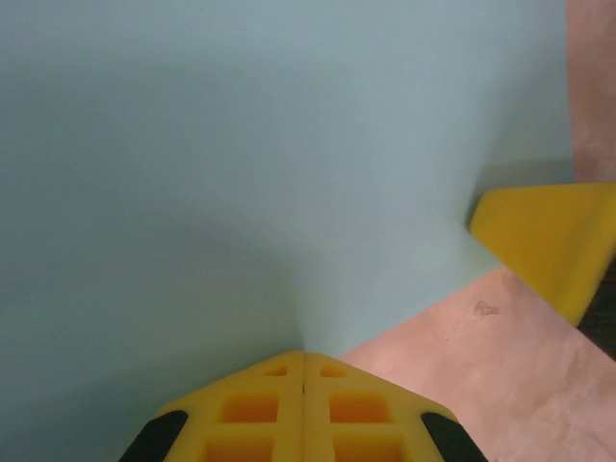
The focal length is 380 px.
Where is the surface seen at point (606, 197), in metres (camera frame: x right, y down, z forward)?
(0.061, -0.007, 0.075)

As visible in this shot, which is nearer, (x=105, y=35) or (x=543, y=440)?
(x=105, y=35)

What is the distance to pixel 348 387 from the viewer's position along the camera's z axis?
2.86 inches

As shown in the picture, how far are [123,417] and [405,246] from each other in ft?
0.26

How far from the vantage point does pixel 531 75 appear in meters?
0.12

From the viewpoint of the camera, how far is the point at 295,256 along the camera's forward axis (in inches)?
3.59

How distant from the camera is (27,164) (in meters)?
0.06

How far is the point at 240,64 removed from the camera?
77 millimetres

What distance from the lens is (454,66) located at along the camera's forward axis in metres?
0.10

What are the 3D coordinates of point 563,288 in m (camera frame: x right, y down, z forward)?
(0.056, 0.012, 0.080)

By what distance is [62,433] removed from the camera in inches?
2.91

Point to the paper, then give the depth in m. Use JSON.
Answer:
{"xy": [269, 173], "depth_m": 0.085}

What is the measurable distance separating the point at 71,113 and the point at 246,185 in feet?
0.11

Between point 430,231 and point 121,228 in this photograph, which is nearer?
point 121,228

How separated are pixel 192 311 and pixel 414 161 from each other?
0.226 ft

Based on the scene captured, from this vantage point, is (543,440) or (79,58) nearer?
(79,58)

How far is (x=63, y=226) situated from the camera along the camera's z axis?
0.223ft
